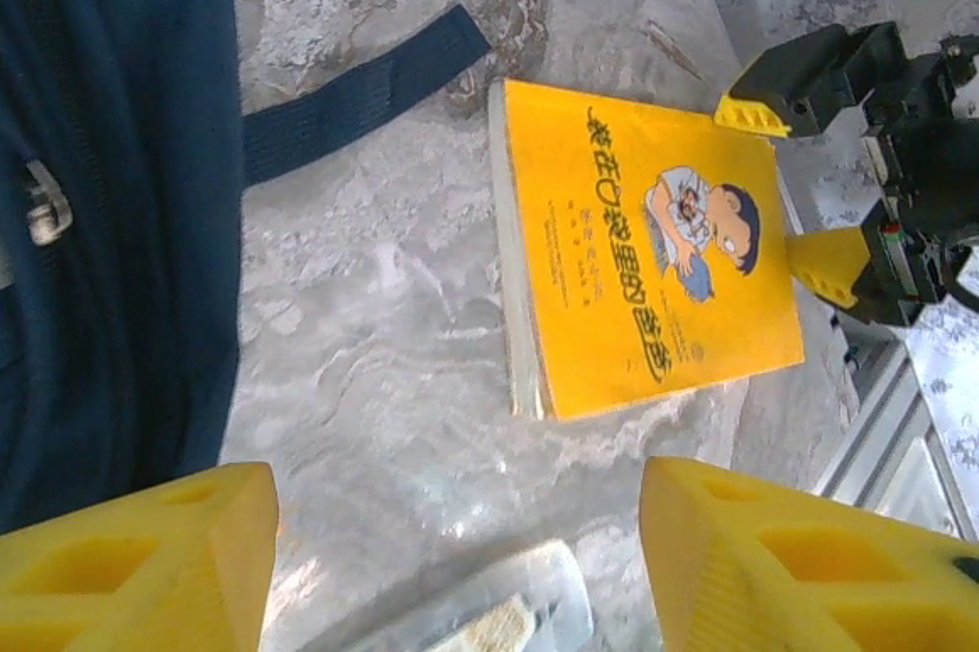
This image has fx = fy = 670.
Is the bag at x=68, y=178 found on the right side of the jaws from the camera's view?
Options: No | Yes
No
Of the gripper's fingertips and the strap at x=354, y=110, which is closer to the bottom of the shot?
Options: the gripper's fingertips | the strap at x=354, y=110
the gripper's fingertips
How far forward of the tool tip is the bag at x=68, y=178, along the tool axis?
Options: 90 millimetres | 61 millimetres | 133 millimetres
61 millimetres
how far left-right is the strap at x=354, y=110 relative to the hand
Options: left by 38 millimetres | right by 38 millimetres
left by 38 millimetres
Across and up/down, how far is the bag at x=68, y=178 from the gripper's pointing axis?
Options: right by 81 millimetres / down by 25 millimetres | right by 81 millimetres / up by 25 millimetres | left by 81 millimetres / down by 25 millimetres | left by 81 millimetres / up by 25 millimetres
left by 81 millimetres / up by 25 millimetres
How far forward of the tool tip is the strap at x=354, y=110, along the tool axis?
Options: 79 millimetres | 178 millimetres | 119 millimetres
178 millimetres
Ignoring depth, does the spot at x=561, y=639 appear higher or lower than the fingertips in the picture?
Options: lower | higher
lower
